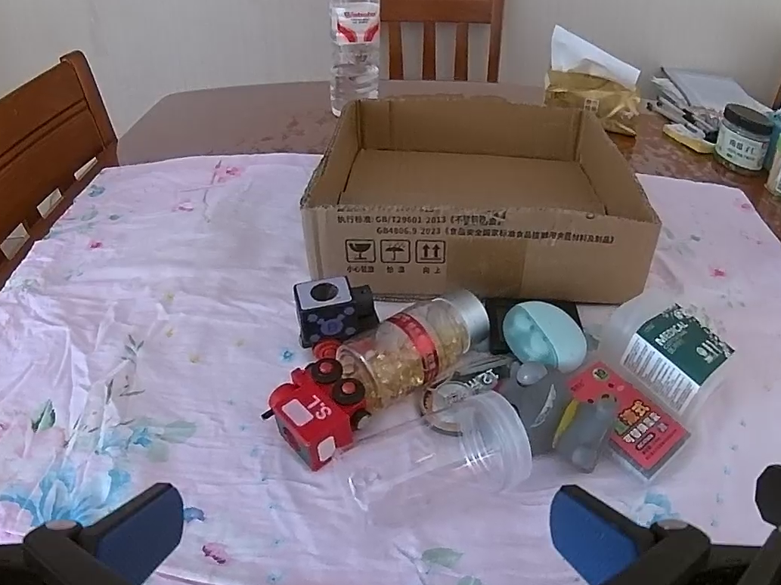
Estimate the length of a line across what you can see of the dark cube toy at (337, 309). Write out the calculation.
Real size ≈ 4.9 cm
Endpoints: (297, 317), (373, 302)
Size in pixels = √((373 − 297)² + (317 − 302)²) = 77 px
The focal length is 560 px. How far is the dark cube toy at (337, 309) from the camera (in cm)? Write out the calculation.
Distance from the camera = focal length × real size ÷ size in pixels = 560 × 4.9 ÷ 77 = 35.6 cm
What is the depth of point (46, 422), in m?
0.33
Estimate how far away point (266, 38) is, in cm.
130.3
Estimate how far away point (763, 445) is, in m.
0.30
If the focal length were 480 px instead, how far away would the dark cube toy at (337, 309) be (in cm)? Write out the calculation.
Distance from the camera = focal length × real size ÷ size in pixels = 480 × 4.9 ÷ 77 = 30.5 cm
